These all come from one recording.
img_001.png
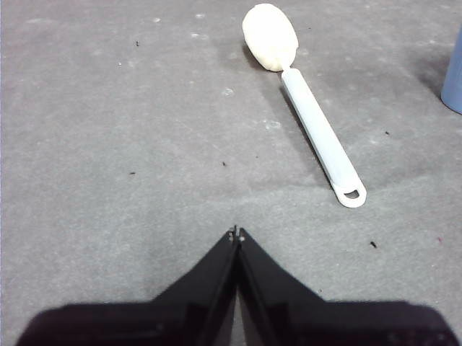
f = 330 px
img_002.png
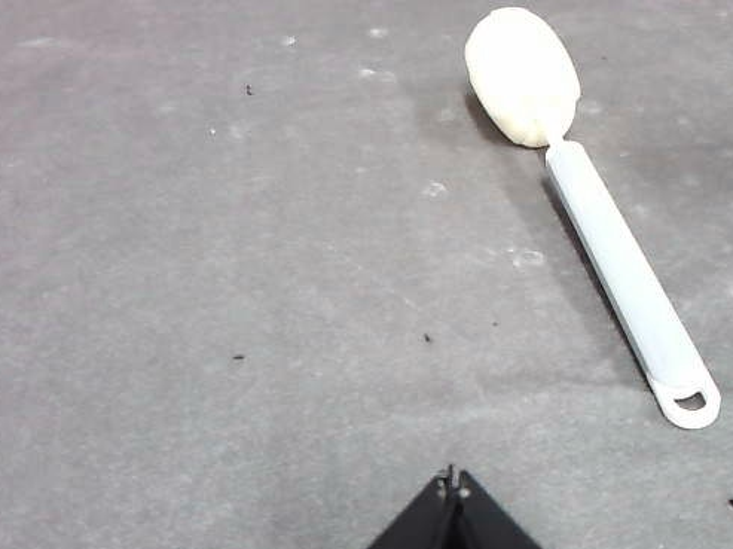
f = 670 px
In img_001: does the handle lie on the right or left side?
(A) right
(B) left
(A)
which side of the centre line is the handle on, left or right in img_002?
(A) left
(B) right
(B)
